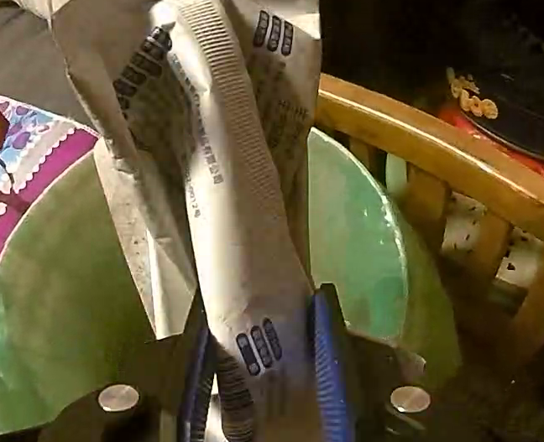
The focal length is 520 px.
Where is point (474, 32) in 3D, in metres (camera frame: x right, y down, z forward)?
(0.204, -0.184, 0.462)

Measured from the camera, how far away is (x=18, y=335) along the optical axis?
27.5cm

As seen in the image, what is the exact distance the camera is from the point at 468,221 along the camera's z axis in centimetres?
38.6

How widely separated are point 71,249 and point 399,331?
219 mm

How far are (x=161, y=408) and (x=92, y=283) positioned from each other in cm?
27.9

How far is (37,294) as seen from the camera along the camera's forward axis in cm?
30.1

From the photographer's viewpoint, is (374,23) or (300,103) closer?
(300,103)

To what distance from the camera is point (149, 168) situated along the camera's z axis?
10.8 cm

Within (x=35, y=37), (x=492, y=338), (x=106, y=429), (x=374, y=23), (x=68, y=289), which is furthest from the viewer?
(x=35, y=37)

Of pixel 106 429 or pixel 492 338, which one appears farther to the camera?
pixel 492 338

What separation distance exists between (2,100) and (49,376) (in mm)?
322

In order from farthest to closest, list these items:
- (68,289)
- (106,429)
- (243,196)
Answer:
(68,289) > (243,196) > (106,429)

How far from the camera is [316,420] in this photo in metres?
0.125

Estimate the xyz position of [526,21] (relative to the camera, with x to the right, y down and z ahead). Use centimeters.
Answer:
(25.2, -19.0, 43.3)

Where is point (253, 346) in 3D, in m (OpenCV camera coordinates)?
(-0.004, 0.027, 0.108)

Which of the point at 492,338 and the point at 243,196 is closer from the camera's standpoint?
the point at 243,196

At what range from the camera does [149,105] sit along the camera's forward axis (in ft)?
0.335

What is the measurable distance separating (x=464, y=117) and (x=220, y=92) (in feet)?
1.424

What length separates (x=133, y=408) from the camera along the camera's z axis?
7.8 cm

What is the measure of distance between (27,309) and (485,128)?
16.32 inches

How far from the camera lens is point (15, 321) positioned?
10.88 inches

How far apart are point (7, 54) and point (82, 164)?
12.72 inches

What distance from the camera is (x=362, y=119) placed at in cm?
31.1
